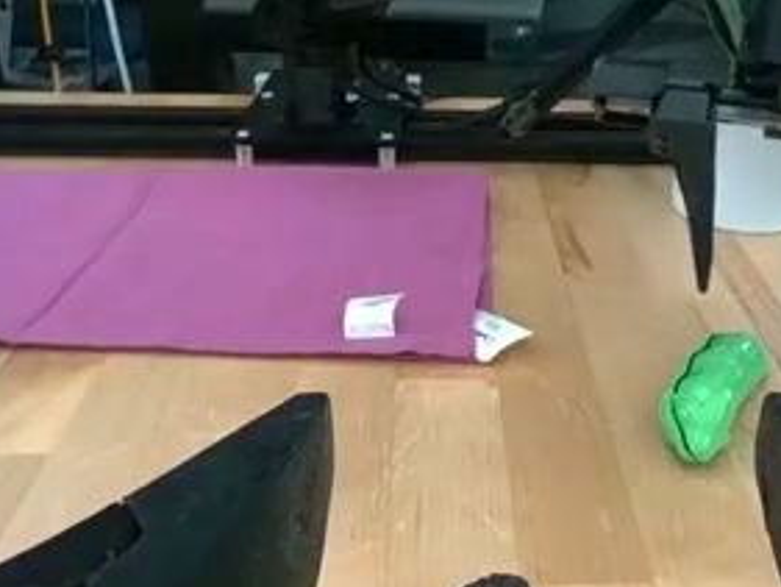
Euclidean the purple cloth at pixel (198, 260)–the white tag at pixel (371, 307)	5.1 inches.
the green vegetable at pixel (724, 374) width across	1.1 inches.
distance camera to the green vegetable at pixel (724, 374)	15.4 inches.
